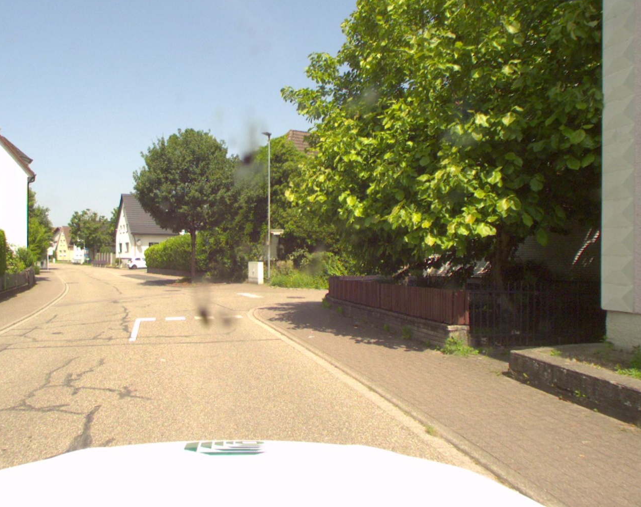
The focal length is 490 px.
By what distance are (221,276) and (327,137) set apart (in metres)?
22.0

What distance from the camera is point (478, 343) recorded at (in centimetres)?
868

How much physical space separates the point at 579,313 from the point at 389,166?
148 inches

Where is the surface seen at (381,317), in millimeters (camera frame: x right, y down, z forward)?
(1084, 1257, 10281)

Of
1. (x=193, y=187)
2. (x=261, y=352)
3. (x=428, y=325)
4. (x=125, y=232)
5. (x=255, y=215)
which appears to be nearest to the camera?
(x=261, y=352)

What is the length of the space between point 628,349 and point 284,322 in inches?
252

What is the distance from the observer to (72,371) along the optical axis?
20.5 ft

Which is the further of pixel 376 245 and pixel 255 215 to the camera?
pixel 255 215

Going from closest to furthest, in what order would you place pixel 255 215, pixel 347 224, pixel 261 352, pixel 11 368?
pixel 11 368
pixel 261 352
pixel 347 224
pixel 255 215

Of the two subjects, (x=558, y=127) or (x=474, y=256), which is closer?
(x=558, y=127)

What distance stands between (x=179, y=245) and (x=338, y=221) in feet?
90.5

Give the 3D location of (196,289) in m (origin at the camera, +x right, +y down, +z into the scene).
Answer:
(-5.95, 1.69, 22.24)

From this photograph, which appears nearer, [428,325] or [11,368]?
[11,368]

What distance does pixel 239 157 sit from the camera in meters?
26.5

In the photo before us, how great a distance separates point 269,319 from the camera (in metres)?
11.7

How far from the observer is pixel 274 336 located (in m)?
9.49

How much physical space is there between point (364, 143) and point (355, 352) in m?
3.46

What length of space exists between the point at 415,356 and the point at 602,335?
2.18 meters

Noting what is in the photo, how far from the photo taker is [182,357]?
727 centimetres

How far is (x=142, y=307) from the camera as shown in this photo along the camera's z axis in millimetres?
14613

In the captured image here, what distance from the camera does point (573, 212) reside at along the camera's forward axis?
30.7ft

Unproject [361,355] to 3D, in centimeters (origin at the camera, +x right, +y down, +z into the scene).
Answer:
(52, 149, 758)

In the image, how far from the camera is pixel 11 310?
13296 mm
